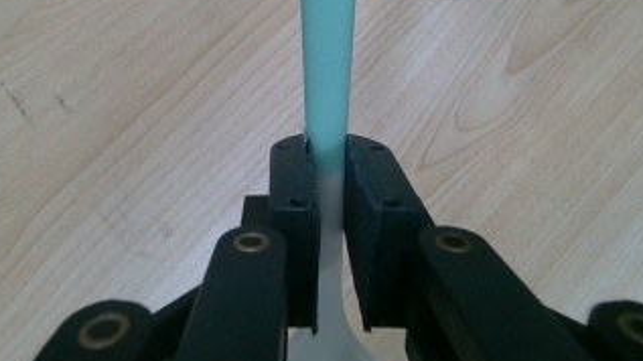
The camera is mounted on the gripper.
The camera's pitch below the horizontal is 78°.
